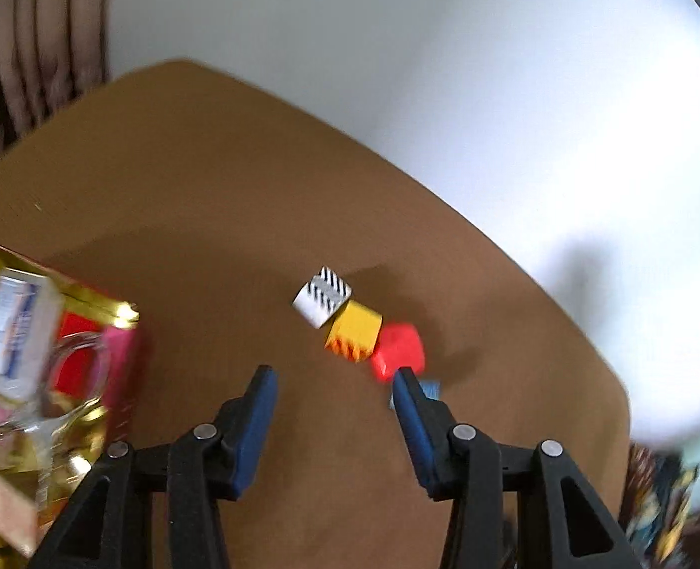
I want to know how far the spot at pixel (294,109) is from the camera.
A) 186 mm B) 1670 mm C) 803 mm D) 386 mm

D)

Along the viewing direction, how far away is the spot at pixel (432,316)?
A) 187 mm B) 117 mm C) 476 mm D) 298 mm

D)

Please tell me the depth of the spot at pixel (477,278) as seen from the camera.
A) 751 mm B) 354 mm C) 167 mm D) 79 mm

B)

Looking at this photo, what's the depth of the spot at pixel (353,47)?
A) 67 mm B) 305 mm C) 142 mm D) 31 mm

B)

